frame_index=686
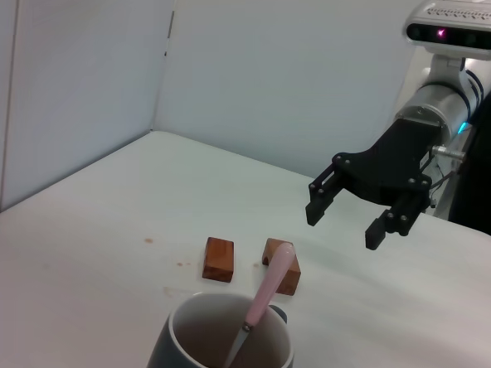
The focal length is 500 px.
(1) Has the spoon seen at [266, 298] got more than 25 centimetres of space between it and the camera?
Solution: Yes.
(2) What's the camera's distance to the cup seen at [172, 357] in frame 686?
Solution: Roughly 28.5 centimetres.
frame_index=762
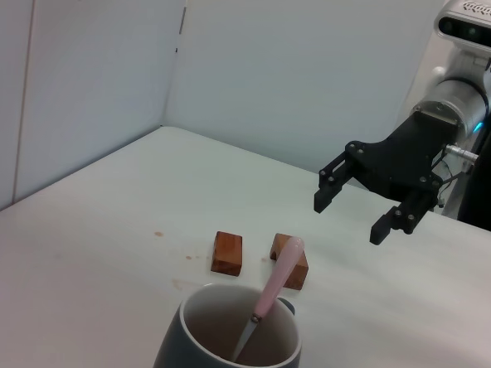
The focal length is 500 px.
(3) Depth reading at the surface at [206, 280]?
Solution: Roughly 50.2 centimetres.
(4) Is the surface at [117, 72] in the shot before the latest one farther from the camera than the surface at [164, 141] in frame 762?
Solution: No.
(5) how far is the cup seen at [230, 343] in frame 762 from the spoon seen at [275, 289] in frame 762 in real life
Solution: Roughly 5.3 centimetres.
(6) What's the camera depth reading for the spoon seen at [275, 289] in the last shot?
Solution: Roughly 33.9 centimetres.
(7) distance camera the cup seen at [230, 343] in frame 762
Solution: Roughly 35.4 centimetres.
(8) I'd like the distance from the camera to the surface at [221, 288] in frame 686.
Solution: Roughly 50.4 centimetres.
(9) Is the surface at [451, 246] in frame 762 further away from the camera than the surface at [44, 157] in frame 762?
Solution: Yes.
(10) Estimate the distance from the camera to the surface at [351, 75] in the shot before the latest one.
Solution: Roughly 83.4 centimetres.
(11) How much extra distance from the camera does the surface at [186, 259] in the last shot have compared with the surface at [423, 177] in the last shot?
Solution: Roughly 10.3 centimetres.
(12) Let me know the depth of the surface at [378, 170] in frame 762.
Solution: Roughly 43.3 centimetres.
